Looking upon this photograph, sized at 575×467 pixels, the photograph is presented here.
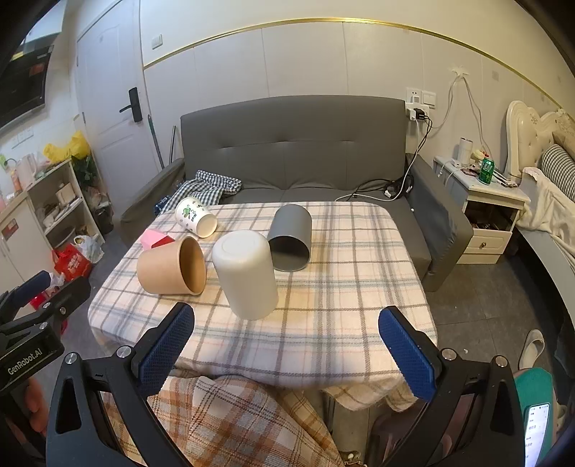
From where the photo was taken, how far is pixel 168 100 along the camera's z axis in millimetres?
982

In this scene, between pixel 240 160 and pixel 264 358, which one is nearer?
pixel 264 358

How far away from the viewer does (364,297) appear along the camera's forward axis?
29.0 cm

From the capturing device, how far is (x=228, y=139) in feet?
3.268

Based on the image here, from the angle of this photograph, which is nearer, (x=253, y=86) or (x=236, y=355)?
(x=236, y=355)

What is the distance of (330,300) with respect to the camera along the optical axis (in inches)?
11.50

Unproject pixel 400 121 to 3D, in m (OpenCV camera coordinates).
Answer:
(0.504, -0.537, 0.798)

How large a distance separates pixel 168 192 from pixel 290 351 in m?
1.098

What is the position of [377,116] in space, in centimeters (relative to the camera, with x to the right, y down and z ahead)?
(39.5, -55.5, 81.1)

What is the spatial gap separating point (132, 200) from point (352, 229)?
97.1 centimetres

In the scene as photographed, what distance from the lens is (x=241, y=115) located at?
3.036ft

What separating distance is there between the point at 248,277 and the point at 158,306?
0.614ft

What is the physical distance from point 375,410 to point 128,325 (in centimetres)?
71.0

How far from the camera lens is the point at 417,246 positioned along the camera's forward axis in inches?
25.94

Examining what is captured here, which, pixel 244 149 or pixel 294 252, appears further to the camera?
pixel 244 149

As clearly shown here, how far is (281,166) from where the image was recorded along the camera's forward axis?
3.320 feet

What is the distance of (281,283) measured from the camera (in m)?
0.327

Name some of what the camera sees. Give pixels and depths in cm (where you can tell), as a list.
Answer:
- plaid-covered table (352, 287): 30.6 cm
- grey cup (291, 236)
- plaid blanket (244, 420)
- nightstand (482, 212)
- brown paper cup (172, 268): 26.7 cm
- pink cup (155, 238): 34.6 cm
